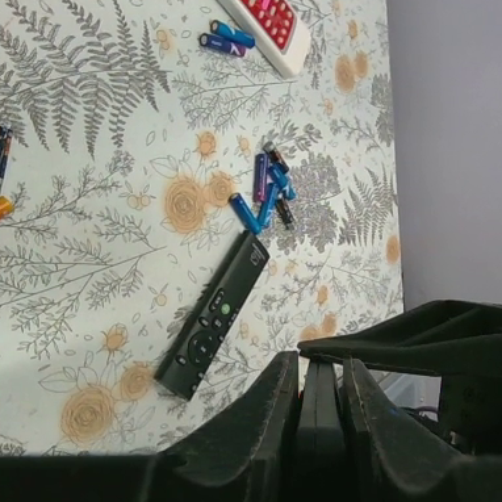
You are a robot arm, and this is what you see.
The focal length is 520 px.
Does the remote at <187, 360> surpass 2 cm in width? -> yes
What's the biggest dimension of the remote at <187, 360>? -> ~14.9 cm
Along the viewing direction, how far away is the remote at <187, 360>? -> ~40.9 cm
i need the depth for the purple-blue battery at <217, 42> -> ~40.9 cm
